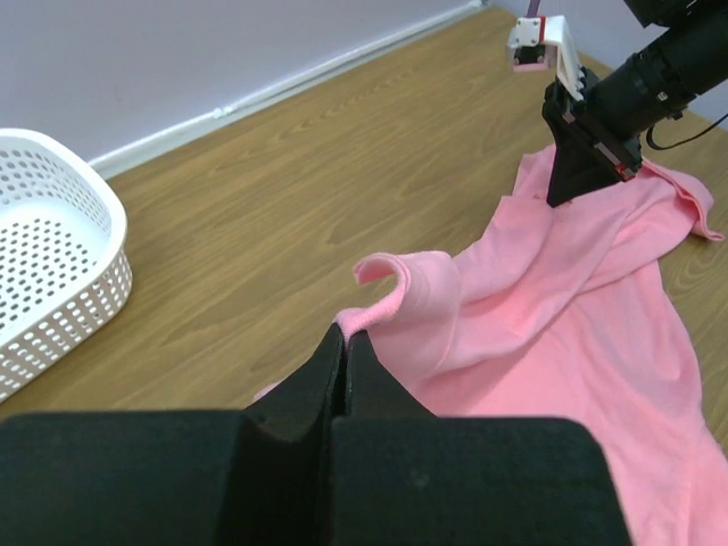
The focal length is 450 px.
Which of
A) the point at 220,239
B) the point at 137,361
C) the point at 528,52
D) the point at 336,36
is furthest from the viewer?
the point at 336,36

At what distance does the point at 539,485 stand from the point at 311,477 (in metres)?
0.029

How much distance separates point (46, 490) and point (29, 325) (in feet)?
1.199

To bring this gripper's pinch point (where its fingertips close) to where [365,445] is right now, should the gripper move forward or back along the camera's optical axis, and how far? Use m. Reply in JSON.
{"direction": "back", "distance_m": 0.118}

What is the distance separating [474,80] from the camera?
65.6 centimetres

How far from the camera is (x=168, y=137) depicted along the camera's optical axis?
0.570m

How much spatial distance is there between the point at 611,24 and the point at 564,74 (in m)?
0.441

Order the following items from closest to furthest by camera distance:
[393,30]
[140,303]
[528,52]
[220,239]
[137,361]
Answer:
[528,52] < [137,361] < [140,303] < [220,239] < [393,30]

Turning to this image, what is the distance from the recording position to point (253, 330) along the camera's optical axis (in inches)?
16.49

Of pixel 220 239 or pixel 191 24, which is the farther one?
pixel 191 24

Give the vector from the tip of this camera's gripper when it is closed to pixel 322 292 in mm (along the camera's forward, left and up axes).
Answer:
(295, 39, 3)

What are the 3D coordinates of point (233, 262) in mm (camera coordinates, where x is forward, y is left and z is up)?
(460, 138, 18)

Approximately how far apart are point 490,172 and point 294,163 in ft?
0.794

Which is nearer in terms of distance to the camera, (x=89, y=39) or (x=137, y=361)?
(x=137, y=361)

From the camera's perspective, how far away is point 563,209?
49.2cm

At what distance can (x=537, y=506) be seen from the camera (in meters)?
0.029

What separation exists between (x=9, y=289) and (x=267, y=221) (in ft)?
0.840

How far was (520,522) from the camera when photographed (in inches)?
1.11

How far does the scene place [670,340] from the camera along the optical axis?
429 mm

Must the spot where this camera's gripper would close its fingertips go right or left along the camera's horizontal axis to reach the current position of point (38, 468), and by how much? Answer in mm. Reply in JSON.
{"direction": "left", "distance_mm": 17}

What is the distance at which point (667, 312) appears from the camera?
44.5 cm

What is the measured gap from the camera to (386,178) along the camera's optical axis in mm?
536

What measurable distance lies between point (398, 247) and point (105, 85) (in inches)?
14.80

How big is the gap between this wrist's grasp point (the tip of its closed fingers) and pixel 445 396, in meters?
0.246

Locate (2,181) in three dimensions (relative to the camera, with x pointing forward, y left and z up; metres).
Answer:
(0.452, 0.374, 0.100)

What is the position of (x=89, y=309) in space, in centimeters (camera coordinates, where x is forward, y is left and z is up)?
(37.0, 23.3, -2.6)

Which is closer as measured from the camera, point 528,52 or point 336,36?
point 528,52
